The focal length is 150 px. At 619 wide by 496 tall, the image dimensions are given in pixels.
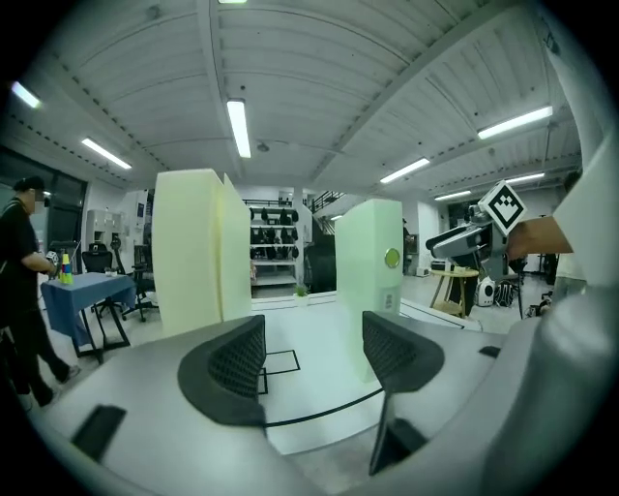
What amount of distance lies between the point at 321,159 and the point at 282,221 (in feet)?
5.357

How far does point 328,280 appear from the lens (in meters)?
1.714

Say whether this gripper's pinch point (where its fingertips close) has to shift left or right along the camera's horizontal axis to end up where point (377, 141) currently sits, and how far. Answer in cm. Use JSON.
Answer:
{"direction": "right", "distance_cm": 120.6}

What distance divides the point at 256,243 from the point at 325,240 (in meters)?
1.883

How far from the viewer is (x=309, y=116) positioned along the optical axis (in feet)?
5.686

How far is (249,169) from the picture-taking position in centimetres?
322.2

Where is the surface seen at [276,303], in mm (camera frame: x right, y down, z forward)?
(-149, 251, 586)

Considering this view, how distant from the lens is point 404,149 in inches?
91.06

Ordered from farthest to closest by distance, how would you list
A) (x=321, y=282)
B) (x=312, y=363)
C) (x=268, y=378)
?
1. (x=321, y=282)
2. (x=312, y=363)
3. (x=268, y=378)

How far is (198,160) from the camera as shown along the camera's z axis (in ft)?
7.975

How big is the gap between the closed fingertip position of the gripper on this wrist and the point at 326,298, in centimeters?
56.9

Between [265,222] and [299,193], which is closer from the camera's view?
[265,222]

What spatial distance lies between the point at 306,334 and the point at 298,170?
147.34 inches

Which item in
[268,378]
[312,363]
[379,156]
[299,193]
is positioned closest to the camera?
[268,378]

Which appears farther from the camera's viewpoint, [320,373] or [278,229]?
[278,229]

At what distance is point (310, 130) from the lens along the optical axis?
2042mm

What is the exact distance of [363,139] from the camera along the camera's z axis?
221.2 centimetres

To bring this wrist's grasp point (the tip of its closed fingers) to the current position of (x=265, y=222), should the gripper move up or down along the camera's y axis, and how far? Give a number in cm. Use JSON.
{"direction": "up", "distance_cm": 54.6}

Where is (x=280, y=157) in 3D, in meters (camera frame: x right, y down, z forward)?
(-0.648, -1.874, 2.838)

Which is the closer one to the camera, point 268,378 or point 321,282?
point 268,378

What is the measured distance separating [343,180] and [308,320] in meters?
4.257

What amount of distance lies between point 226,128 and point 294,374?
2.635m

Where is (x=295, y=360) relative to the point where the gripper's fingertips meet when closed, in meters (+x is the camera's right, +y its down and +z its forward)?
(-0.043, 0.208, 0.168)

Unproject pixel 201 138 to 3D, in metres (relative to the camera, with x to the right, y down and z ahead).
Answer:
(-1.873, -1.826, 1.818)

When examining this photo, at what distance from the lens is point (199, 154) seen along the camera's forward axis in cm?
224.3

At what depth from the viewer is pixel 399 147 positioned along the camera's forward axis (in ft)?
7.467

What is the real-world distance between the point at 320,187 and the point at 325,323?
4.103 meters
